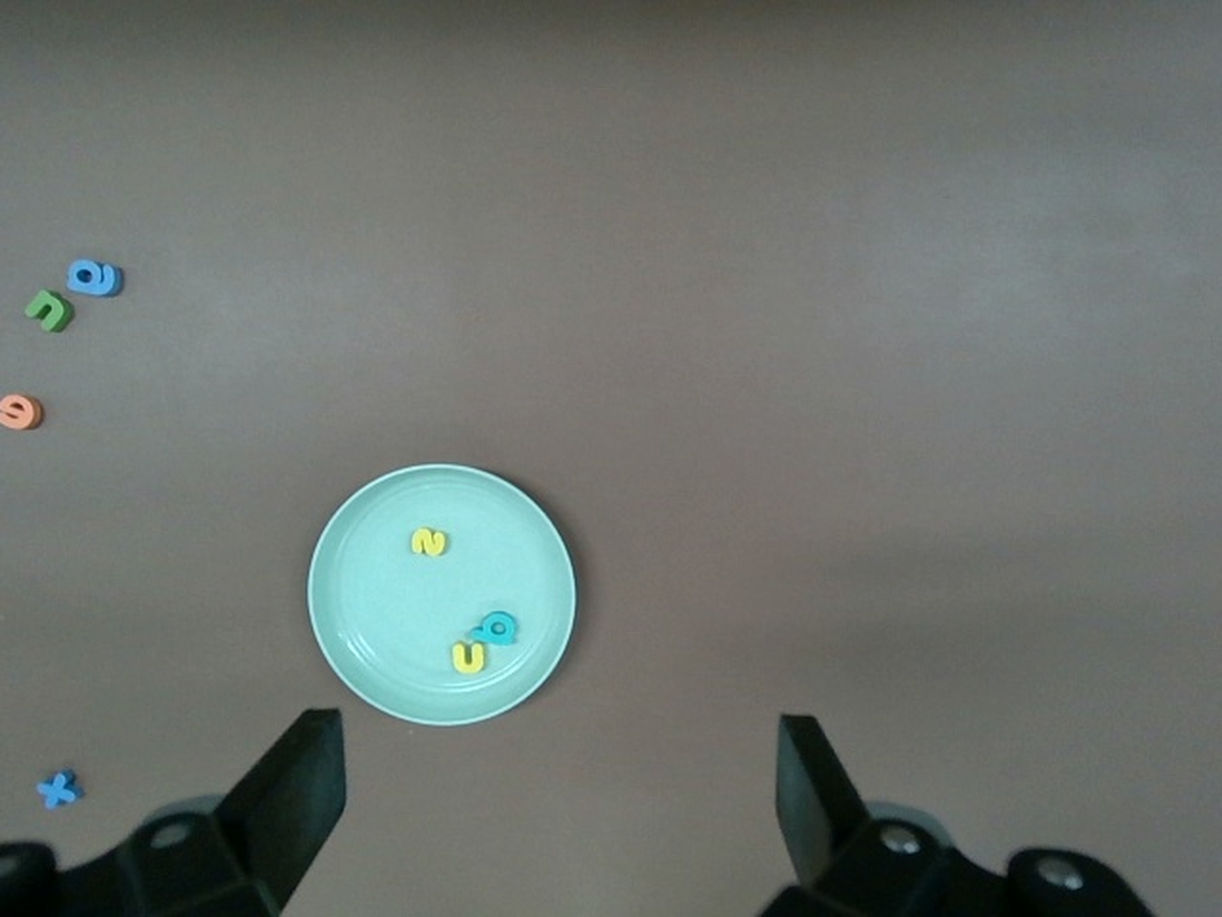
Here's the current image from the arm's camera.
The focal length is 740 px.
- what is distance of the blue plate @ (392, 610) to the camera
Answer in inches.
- about 22.5 inches
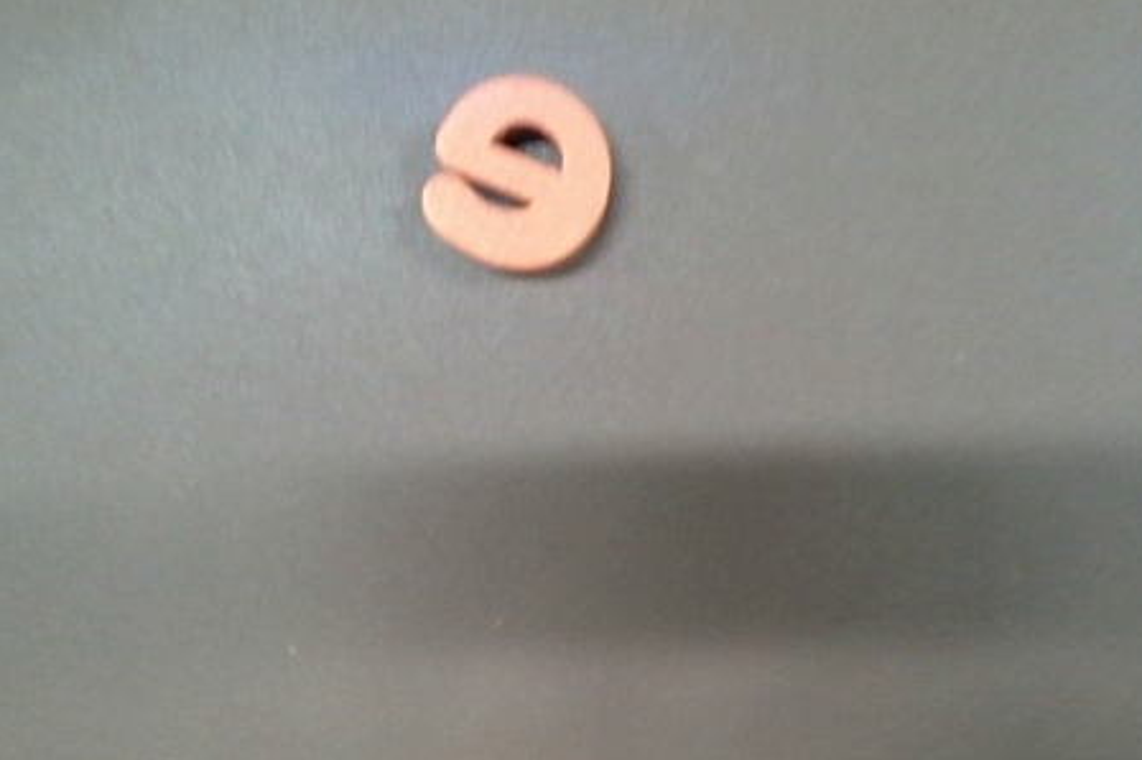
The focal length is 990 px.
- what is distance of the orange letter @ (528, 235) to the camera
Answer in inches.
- about 5.5 inches
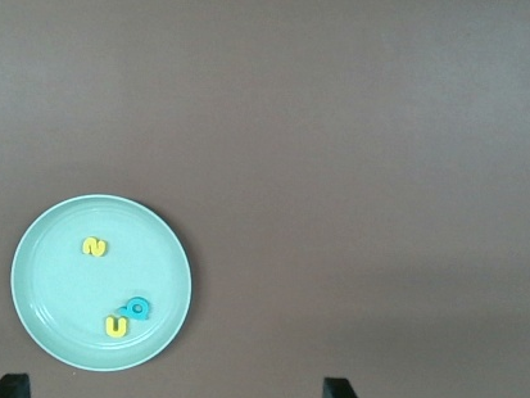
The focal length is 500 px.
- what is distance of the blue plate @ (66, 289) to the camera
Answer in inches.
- about 22.3 inches
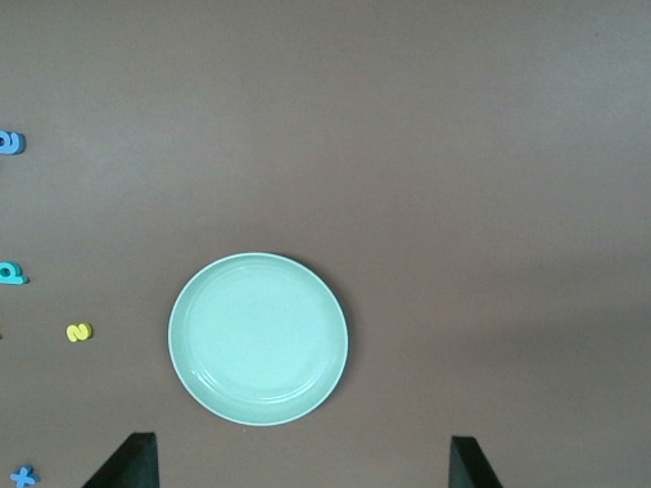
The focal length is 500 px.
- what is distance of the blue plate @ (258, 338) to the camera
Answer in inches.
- about 22.4 inches
